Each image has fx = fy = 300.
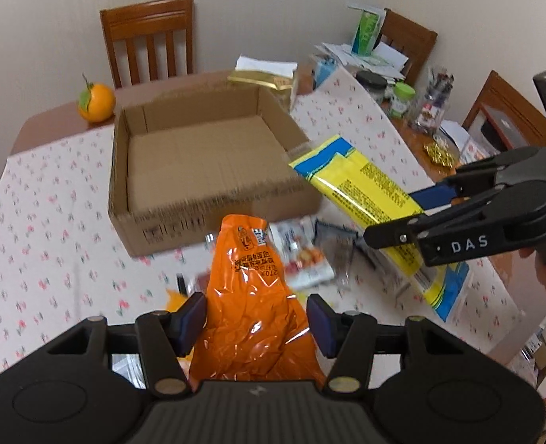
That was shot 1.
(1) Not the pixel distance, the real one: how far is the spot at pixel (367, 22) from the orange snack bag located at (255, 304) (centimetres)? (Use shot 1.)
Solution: 136.7 cm
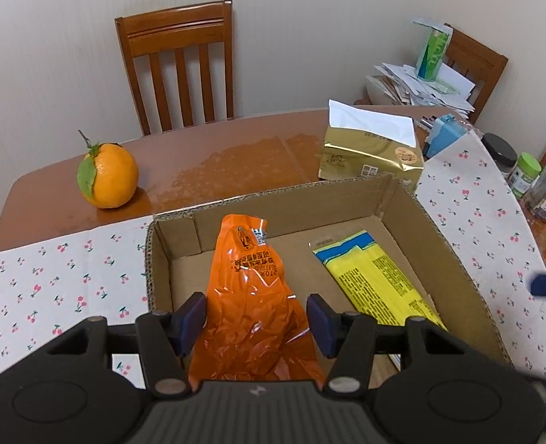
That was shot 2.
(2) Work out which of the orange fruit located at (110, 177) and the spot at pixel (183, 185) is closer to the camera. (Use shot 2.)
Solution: the orange fruit located at (110, 177)
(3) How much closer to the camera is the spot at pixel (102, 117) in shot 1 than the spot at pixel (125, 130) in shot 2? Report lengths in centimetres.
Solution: 55.8 cm
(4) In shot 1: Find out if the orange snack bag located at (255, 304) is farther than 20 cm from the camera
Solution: no
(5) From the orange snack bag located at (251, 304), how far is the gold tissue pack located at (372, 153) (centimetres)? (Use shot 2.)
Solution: 27.3 cm
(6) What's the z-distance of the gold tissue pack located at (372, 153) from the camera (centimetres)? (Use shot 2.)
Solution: 34.4 cm
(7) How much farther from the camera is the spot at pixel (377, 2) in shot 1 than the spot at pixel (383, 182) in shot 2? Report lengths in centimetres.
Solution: 90.5 cm
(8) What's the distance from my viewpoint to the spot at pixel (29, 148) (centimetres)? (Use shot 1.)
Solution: 45.0 cm
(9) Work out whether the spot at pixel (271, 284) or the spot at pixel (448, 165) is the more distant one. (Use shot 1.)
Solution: the spot at pixel (448, 165)
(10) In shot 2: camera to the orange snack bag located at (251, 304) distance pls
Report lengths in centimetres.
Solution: 14.2 cm
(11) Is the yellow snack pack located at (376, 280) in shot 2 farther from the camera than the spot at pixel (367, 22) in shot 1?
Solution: no
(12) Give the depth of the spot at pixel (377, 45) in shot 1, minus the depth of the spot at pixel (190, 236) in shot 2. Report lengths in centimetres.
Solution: 103.5 cm
